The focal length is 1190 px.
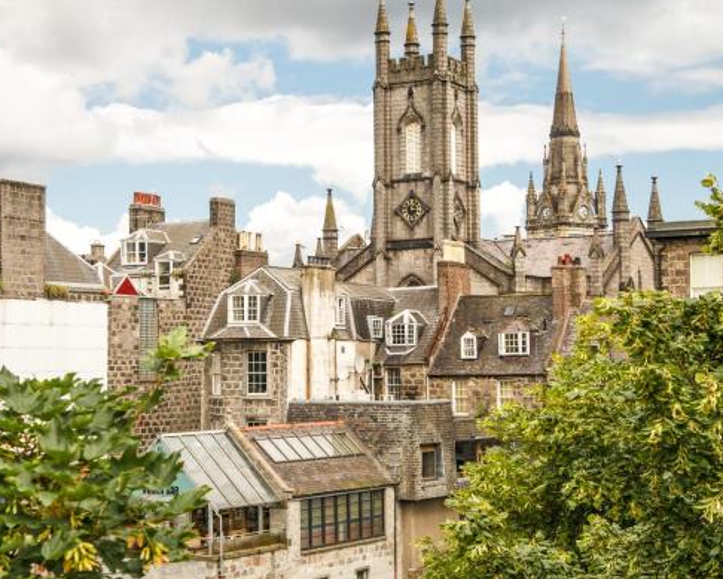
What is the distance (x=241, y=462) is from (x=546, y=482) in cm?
1701

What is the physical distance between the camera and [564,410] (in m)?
25.4

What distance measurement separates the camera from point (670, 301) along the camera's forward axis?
18681 millimetres

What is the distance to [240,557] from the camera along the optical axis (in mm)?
36976

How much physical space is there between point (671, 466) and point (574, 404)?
4.51 metres

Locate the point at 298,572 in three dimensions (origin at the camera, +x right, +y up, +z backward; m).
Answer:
(-2.08, -9.32, -39.39)

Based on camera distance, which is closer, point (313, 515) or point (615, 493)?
point (615, 493)

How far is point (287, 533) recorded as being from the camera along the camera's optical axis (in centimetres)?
3939

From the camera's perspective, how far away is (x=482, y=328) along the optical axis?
5904cm

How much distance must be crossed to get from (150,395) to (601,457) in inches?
532

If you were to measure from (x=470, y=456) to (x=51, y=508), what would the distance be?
42.4m

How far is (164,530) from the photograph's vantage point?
9842mm

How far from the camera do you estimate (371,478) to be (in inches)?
1716

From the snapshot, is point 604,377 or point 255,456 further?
point 255,456

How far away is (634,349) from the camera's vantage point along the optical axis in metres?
17.7

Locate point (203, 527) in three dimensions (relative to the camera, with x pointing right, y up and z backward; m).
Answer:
(-5.06, -7.60, -38.16)

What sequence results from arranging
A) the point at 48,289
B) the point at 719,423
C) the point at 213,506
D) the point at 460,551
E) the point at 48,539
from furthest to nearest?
the point at 48,289, the point at 213,506, the point at 460,551, the point at 719,423, the point at 48,539

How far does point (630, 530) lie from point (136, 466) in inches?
492

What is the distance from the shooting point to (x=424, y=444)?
4578cm

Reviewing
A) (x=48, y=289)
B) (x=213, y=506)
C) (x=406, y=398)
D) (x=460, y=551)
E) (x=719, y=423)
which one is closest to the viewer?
(x=719, y=423)

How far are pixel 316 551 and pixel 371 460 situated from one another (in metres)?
5.54

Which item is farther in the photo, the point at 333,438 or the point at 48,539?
the point at 333,438

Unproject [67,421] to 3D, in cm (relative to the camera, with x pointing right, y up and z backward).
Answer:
(-235, -106, -954)
